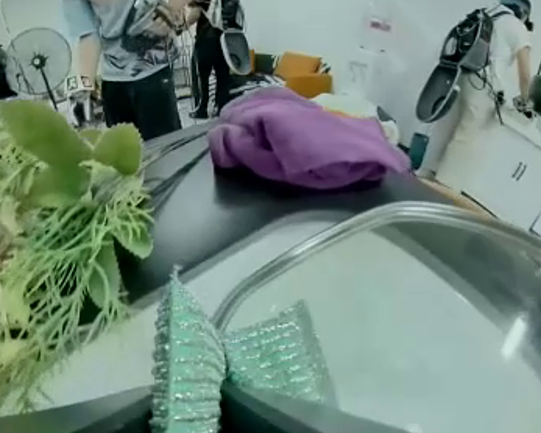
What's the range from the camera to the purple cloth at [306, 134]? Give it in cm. approximately 14.8 cm
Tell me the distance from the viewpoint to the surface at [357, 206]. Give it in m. approximately 0.172 m
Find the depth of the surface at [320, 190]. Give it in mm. approximately 177 mm
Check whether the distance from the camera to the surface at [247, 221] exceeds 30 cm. no
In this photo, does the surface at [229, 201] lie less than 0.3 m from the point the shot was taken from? yes
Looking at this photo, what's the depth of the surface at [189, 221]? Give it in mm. approximately 143 mm
